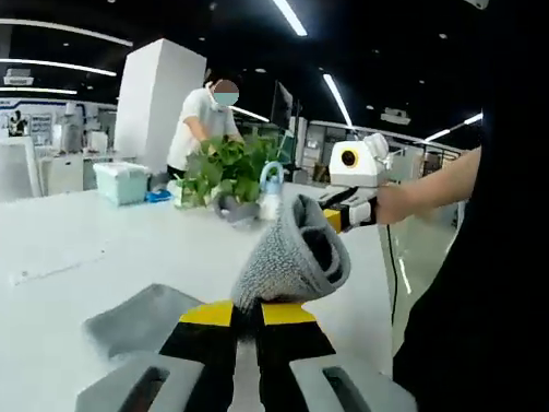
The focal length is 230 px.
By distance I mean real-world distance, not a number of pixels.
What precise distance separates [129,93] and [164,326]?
3.87 meters

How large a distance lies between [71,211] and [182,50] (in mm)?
3394

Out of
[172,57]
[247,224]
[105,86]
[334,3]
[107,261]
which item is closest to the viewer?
[107,261]

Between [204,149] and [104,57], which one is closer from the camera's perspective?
[204,149]

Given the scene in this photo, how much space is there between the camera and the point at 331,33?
7.823 feet

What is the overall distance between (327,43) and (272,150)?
2.87 metres

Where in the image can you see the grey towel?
[288,257]

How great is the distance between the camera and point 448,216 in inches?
164.79

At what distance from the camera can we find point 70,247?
14.46 inches

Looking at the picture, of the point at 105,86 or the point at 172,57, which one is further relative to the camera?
the point at 105,86

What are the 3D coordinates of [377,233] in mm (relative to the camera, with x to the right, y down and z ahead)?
(412, 112, 860)

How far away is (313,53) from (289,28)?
689 mm

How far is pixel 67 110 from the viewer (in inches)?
147.12

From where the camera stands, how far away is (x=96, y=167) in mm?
725

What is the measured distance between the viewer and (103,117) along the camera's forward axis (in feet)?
14.46

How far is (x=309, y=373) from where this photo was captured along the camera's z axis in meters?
0.05

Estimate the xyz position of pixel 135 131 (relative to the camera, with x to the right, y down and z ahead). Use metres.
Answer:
(-2.013, -1.075, 2.821)

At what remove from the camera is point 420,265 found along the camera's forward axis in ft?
7.96
